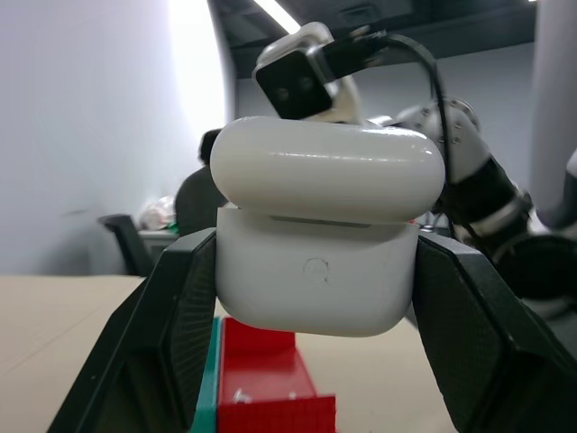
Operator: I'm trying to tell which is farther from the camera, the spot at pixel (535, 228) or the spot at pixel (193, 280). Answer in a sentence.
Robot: In terms of distance to the camera, between the spot at pixel (535, 228) and the spot at pixel (193, 280) the larger belongs to the spot at pixel (535, 228).
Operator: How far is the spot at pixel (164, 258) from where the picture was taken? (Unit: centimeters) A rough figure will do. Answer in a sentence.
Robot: Measured from the camera, the spot at pixel (164, 258) is 8 cm away.
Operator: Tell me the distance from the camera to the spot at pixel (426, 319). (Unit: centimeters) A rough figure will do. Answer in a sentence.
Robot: By my estimate, the spot at pixel (426, 319) is 8 cm from the camera.
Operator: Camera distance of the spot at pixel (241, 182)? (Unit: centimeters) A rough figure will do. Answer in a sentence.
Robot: From the lens, the spot at pixel (241, 182) is about 8 cm away.
